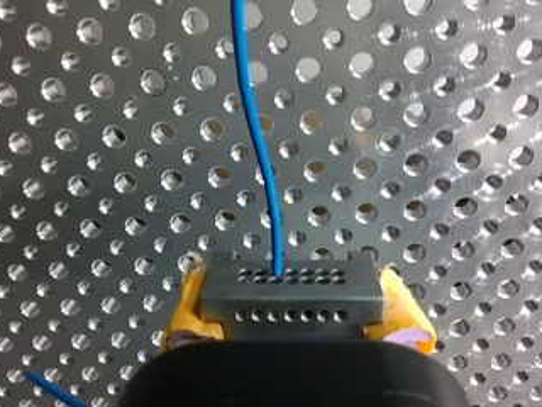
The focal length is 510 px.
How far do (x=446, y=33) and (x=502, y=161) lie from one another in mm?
55

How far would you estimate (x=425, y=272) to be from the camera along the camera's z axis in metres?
0.222

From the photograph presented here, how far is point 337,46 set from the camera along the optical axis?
0.623ft

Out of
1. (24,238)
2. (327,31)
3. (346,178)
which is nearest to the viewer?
(327,31)

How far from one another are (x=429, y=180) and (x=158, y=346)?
0.149 m

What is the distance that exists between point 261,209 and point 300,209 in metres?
0.017

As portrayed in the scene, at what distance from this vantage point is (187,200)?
0.714 feet

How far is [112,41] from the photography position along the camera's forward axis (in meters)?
0.195

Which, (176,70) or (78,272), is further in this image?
(78,272)

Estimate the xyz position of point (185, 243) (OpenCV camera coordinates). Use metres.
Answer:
(-0.038, 0.018, 0.226)

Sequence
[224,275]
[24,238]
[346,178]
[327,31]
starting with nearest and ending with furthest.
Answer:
[224,275] < [327,31] < [346,178] < [24,238]

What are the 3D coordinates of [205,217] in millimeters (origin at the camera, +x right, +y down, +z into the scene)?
(-28, 6, 220)

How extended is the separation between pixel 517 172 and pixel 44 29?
191mm

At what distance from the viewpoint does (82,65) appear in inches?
7.84

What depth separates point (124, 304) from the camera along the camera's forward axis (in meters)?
0.241

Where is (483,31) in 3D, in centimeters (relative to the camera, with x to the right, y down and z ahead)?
(7.6, -6.1, 18.3)

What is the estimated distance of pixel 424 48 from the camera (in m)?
0.187

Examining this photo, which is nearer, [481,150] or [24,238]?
[481,150]

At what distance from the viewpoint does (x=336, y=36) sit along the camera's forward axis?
19.3cm

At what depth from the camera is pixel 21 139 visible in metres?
0.216

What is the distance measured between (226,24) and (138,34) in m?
0.034

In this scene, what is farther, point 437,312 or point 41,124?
point 437,312

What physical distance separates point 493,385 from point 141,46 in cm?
21.9
